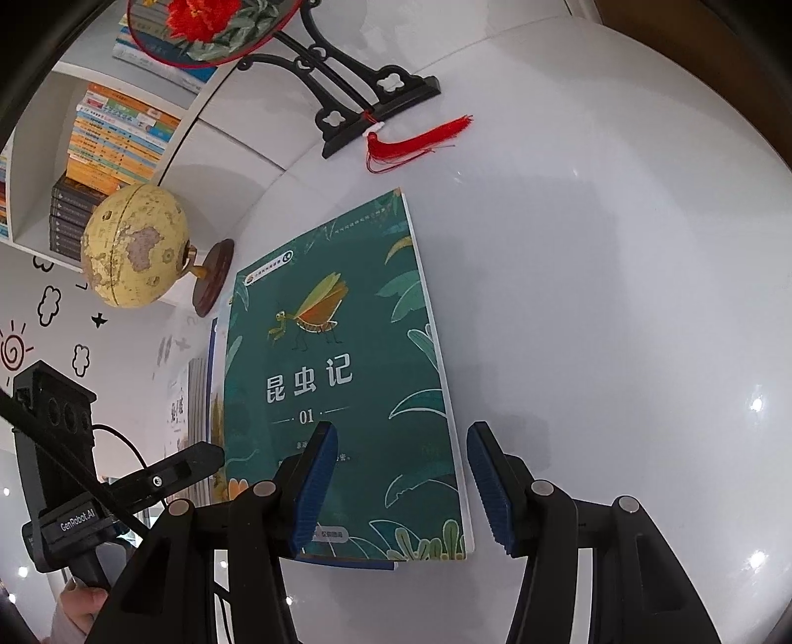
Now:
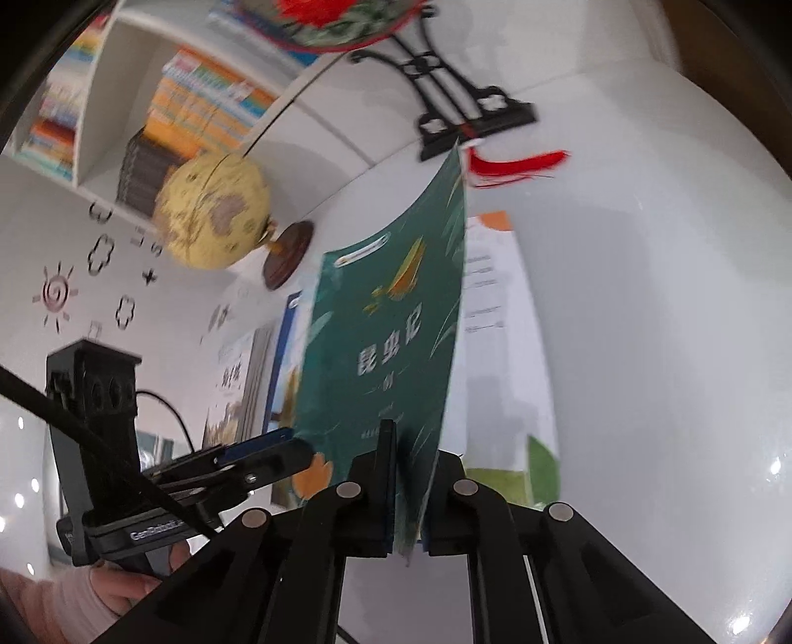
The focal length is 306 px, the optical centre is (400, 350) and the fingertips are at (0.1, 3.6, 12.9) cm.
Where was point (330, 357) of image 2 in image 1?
[245, 383]
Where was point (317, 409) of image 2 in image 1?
[239, 437]
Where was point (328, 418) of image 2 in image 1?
[249, 445]
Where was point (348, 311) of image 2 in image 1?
[256, 334]
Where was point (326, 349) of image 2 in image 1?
[240, 376]
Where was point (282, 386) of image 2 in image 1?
[211, 416]
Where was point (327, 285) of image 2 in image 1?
[239, 306]
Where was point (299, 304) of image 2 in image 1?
[217, 330]
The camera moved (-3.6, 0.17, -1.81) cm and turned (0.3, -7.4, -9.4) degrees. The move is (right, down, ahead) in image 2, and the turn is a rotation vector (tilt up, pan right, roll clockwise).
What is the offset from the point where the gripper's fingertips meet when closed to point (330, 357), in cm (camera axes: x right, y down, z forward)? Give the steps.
Same point in image 1: (245, 383)
Lens distortion: too large to triangulate
Estimated depth ≈ 20.7 cm
Right of the camera = (x − centre x) × depth / focal length = (330 − 400) × 20.7 / 306 = -4.7 cm
Down from the camera = (y − centre y) × depth / focal length = (357 − 350) × 20.7 / 306 = 0.5 cm
From the fingertips = (right, down, depth) − fingertips = (-4.7, 0.5, 20.7) − (0.1, 3.6, 12.9) = (-4.8, -3.1, 7.8) cm
Between the fingers? no
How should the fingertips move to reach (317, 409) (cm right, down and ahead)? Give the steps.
Same point in image 1: (239, 437)
Lens distortion: too large to triangulate
Estimated depth ≈ 19.7 cm
Right of the camera ≈ -5.5 cm
Down from the camera ≈ 4.0 cm
From the fingertips = (right, down, depth) − fingertips = (-5.5, 4.0, 19.7) − (0.1, 3.6, 12.9) = (-5.6, 0.4, 6.8) cm
Between the fingers? no
